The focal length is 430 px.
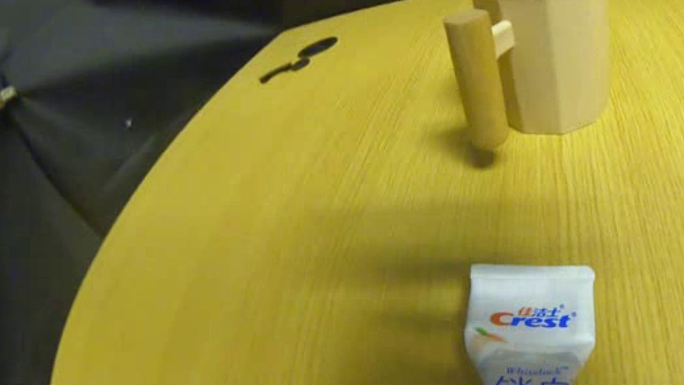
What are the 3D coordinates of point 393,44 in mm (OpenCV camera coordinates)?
(42, -175, 418)

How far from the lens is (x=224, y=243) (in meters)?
0.288

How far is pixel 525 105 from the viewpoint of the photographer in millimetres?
217

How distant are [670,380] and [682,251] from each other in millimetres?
68

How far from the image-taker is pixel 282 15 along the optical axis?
597 millimetres

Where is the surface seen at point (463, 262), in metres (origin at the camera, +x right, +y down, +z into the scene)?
(0.056, 0.037, 0.188)

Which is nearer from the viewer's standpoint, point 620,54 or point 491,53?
point 491,53

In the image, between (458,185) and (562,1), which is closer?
(562,1)

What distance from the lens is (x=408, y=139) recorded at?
0.914 feet

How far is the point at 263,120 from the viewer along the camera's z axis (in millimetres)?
404

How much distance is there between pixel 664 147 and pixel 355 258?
18.4 centimetres

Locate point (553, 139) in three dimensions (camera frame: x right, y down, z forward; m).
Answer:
(0.119, -0.036, 0.219)

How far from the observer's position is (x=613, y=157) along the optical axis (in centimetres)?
18.9

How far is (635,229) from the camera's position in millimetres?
153

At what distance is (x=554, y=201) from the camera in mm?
188

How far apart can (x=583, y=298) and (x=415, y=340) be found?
0.077 m

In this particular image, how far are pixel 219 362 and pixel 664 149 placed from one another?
0.284 metres

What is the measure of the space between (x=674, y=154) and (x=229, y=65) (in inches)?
25.60

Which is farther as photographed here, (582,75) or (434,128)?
(434,128)

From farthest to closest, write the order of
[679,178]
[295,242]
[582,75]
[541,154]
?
[295,242] > [541,154] > [582,75] > [679,178]

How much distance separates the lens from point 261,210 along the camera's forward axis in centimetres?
29.4

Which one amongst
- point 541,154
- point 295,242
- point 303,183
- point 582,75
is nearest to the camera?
point 582,75

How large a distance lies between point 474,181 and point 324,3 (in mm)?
471
